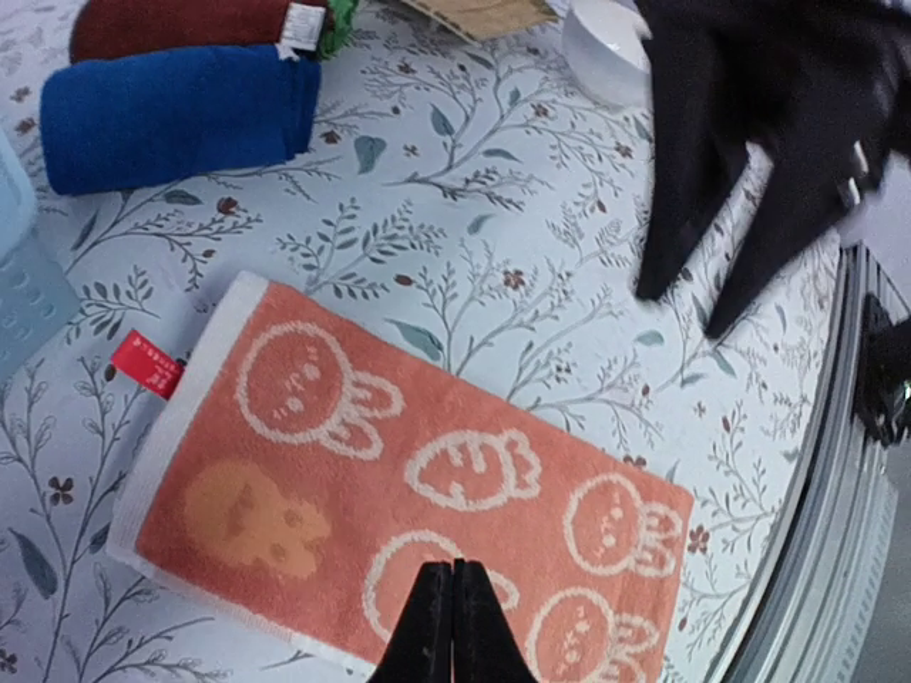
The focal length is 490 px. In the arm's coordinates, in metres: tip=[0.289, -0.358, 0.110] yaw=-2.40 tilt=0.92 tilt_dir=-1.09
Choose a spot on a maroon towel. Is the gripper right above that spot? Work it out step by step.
Maroon towel: pixel (111, 29)
Where the gripper would land: (376, 563)
Offset right in the picture ≈ -0.181 m
Offset up in the picture ≈ 0.242 m
Picture right, in the arm's axes = (cos(yaw), sin(yaw)) = (cos(-2.40), sin(-2.40)) = (-0.737, -0.675)
Picture up, in the arm's axes = (-sin(yaw), cos(yaw)) = (0.675, -0.737)
Move = offset right × picture right + offset up × picture up = -0.181 × (-0.737, -0.675) + 0.242 × (0.675, -0.737) = (0.297, -0.056) m
Goal = tip + move = (0.289, -0.358) + (0.297, -0.056) = (0.586, -0.414) m
Distance to move = √(0.297² + (-0.056)²) = 0.302 m
Lined up (within 0.02 m)? 0.302 ≥ 0.02, so no
